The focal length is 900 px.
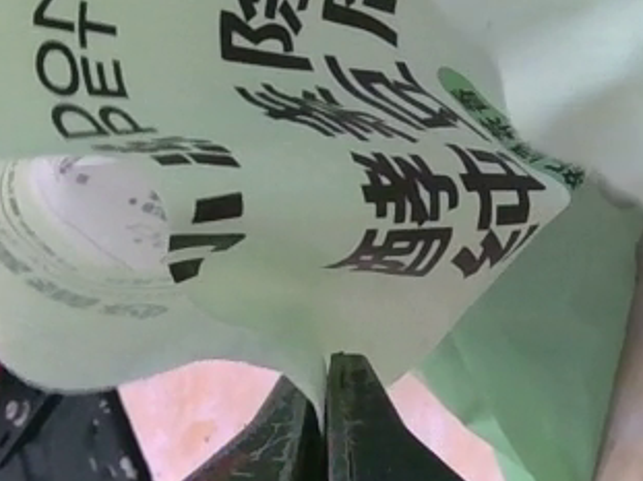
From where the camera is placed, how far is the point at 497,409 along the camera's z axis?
0.223 m

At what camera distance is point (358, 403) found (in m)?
0.116

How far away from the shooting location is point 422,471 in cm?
9.4

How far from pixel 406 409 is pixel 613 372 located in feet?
0.254

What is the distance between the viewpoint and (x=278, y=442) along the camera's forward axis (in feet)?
0.333

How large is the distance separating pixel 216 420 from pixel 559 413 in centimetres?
17.5

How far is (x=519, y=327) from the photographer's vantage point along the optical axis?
0.227 metres

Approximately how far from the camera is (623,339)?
0.243 metres

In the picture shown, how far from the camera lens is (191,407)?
0.384 metres

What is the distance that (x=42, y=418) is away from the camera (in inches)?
18.40

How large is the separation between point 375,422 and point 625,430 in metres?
0.148

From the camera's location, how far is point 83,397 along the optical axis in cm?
45.2

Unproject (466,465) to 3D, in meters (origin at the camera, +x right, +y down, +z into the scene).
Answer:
(0.044, 0.068, 0.269)

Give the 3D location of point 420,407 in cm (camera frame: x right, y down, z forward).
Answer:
(3.2, 5.5, 29.0)

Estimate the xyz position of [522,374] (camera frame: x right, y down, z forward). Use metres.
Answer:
(0.051, 0.034, 0.227)
